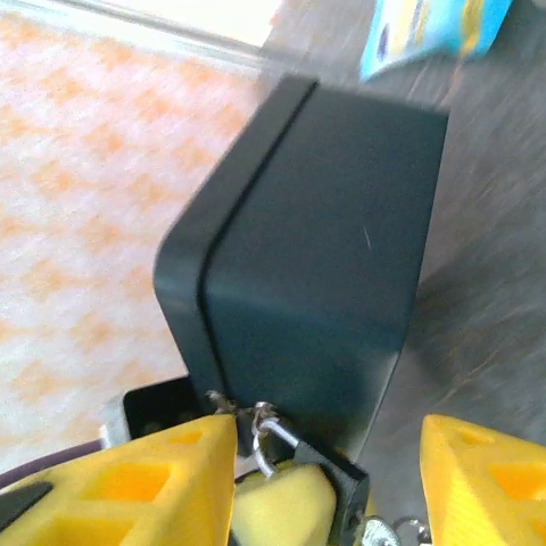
> distance from camera to the padlock at <265, 438>? In mm, please. Return JSON.
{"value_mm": 178}
> What planar nudge makes the fingers point straight at the box at <313, 262>? In mm, please. Return JSON. Positive means right and up.
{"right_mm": -5, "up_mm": 18}
> Gripper needs to go left or right to reach the padlock at <265, 438>? Return JSON.
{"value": "left"}
> on the wrist cam picture how far up or down is the padlock at <265, 438> from where the fingers aim
In mm, please. Return JSON. Use signs: + is up.
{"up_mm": -67}
